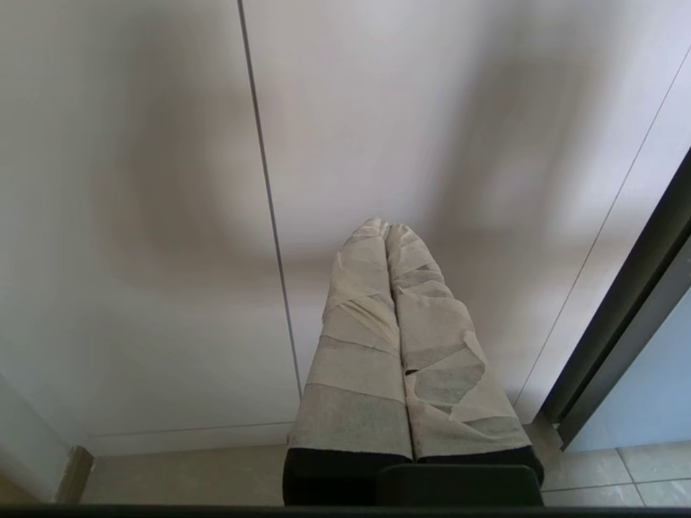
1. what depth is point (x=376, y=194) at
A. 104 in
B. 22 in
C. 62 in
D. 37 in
B.
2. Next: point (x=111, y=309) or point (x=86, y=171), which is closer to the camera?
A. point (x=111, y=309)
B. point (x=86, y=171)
B.
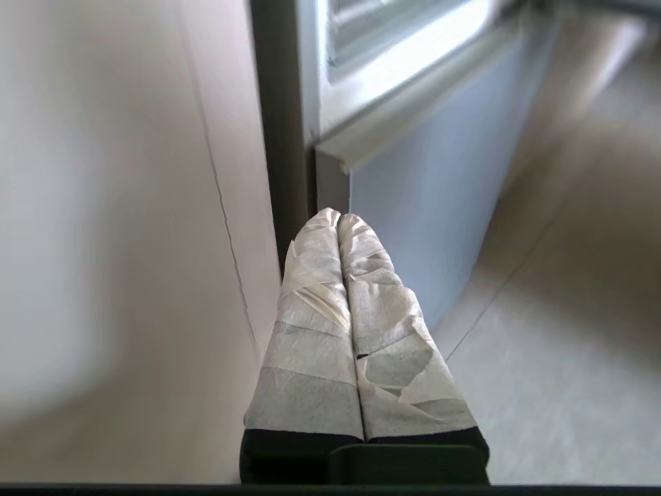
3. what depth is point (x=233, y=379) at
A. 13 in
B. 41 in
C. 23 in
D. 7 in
C.
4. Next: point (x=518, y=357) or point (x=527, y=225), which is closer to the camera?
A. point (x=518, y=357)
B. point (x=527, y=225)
A.
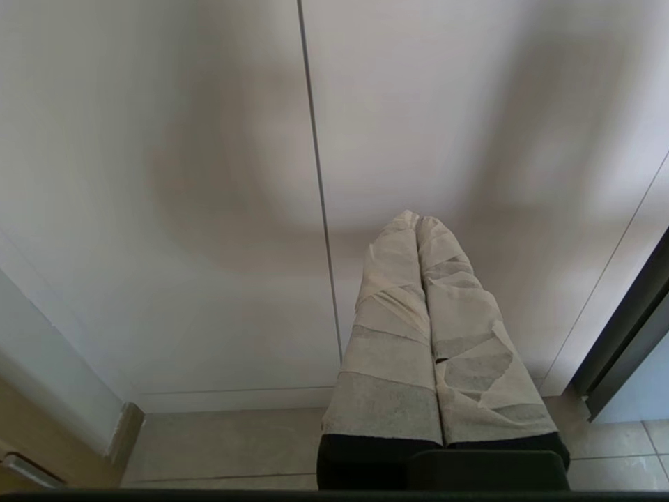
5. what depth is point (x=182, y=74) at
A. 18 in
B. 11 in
A.
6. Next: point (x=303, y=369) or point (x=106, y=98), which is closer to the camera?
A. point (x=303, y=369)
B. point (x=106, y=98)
B.
